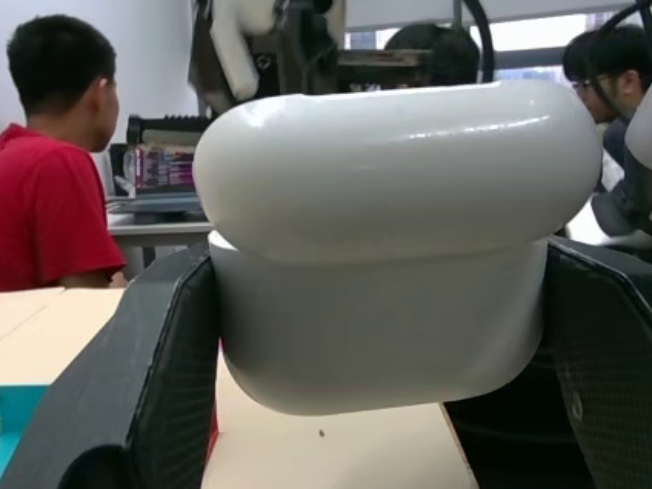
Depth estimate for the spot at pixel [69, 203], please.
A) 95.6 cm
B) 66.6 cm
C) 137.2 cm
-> A) 95.6 cm
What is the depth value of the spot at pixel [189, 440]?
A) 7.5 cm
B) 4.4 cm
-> A) 7.5 cm
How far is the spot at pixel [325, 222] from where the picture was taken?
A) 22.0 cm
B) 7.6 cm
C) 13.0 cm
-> B) 7.6 cm
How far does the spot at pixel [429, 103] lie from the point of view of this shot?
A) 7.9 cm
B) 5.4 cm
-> A) 7.9 cm
